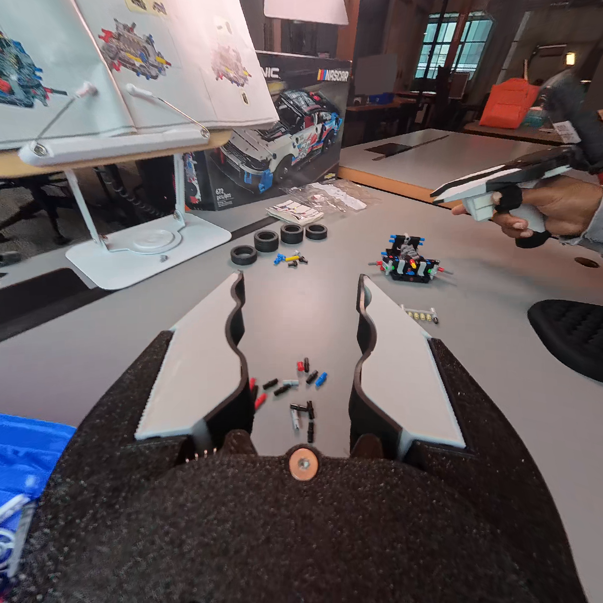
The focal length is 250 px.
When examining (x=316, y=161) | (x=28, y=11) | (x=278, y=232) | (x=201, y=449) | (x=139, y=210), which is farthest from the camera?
(x=139, y=210)

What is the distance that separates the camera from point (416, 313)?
1.100 ft

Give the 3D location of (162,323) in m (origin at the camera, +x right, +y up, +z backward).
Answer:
(-0.170, -0.027, -0.309)

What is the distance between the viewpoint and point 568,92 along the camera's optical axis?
290mm

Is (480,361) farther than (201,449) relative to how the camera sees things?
Yes

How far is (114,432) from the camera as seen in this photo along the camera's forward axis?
60mm

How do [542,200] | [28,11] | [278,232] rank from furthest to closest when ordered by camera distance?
[278,232] > [542,200] > [28,11]

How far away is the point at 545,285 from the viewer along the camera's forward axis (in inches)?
15.85

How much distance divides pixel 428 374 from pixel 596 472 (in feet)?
0.885

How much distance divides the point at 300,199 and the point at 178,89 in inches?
12.22

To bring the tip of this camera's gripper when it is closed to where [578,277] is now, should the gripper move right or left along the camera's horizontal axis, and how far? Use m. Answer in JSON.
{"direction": "right", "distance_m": 0.465}

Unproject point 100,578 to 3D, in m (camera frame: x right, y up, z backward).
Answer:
(-0.030, -0.042, -0.038)

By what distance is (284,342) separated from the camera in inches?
11.63

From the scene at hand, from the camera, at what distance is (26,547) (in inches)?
5.96

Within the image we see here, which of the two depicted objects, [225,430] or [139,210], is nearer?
[225,430]

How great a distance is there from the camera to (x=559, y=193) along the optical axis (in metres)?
0.327

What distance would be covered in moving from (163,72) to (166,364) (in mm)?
420

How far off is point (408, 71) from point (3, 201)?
18.977ft

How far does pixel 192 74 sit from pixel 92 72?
0.124 meters

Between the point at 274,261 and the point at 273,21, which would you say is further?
the point at 273,21

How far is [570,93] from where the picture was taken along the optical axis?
0.290 meters

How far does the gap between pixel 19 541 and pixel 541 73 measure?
5.728 meters

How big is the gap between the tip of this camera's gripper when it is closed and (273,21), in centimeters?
66.1

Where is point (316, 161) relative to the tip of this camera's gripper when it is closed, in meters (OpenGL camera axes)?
(0.039, 0.350, -0.507)

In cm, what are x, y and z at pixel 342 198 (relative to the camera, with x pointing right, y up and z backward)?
(10.0, 25.0, -61.8)

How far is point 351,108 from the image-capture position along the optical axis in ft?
8.704

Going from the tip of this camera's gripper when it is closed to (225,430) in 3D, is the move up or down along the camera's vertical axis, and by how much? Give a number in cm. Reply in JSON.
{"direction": "down", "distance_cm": 5.0}
